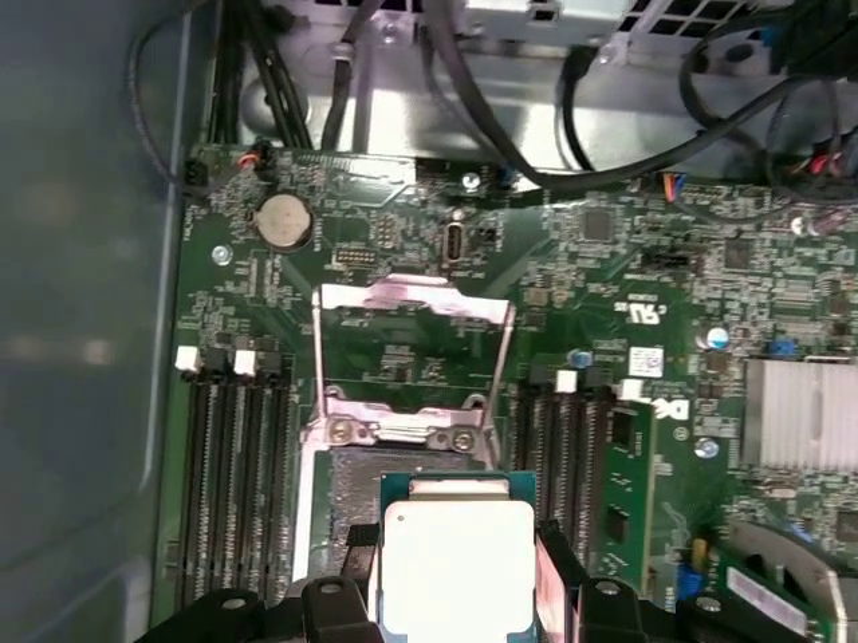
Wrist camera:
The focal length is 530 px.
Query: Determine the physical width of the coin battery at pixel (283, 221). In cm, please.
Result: The real width of the coin battery at pixel (283, 221) is roughly 2.2 cm.
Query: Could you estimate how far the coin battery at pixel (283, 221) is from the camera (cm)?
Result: The distance from the camera to the coin battery at pixel (283, 221) is 20.1 cm.
